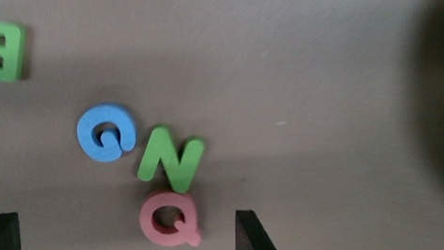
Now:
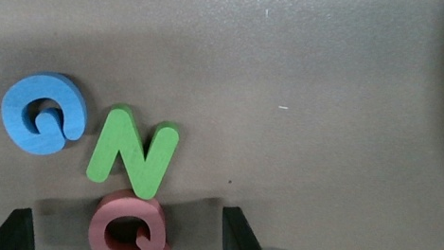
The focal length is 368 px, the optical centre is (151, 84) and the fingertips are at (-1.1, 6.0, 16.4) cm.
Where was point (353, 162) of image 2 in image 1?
[339, 162]
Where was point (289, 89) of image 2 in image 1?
[286, 103]
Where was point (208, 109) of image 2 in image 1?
[225, 124]
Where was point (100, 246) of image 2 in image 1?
[148, 229]
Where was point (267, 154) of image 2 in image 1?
[271, 158]
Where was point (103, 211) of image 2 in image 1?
[149, 203]
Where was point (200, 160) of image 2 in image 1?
[220, 162]
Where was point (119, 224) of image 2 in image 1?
[161, 210]
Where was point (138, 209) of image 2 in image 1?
[175, 200]
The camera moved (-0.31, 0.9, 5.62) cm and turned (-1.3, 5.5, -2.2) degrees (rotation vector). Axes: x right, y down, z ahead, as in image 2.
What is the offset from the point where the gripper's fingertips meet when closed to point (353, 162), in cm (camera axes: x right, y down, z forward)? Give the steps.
Match in image 1: (339, 162)
Lens distortion: small
Without the rotation = (339, 162) rotated by (1.3, -5.5, 2.2) degrees = (293, 156)
Parallax in x = 293 - 353 = -60 px
Pixels from centre = 293 - 151 = 142 px
Depth = (focal length * move right - pixels from centre * move ahead) / parallax = (368 * (-0.31) - 142 * 5.62) / (-60) = (-114.08 - 798.04) / (-60) = -912.12 / (-60) = 15.2 cm
Right of the camera = (x - centre x) * depth / focal length = (353 - 151) * 15.2 / 368 = 8.3 cm
Down from the camera = (y - centre y) * depth / focal length = (162 - 84) * 15.2 / 368 = 3.2 cm
From the fingertips = (right, down, depth) - fingertips = (8.3, 3.2, 15.2) - (-1.1, 6.0, 16.4) = (9.4, -2.8, -1.2) cm
Between the fingers? no
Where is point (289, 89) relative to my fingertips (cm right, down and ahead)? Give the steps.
Match in image 1: (286, 103)
Lens distortion: small
Without the rotation = (286, 103) rotated by (1.3, -5.5, 2.2) degrees = (246, 99)
Parallax in x = 246 - 289 = -43 px
Pixels from centre = 246 - 151 = 95 px
Depth = (focal length * move right - pixels from centre * move ahead) / parallax = (368 * (-0.31) - 95 * 5.62) / (-43) = (-114.08 - 533.9) / (-43) = -647.98 / (-43) = 15.1 cm
Right of the camera = (x - centre x) * depth / focal length = (289 - 151) * 15.1 / 368 = 5.7 cm
Down from the camera = (y - centre y) * depth / focal length = (89 - 84) * 15.1 / 368 = 0.2 cm
From the fingertips = (right, down, depth) - fingertips = (5.7, 0.2, 15.1) - (-1.1, 6.0, 16.4) = (6.8, -5.8, -1.3) cm
Between the fingers? no
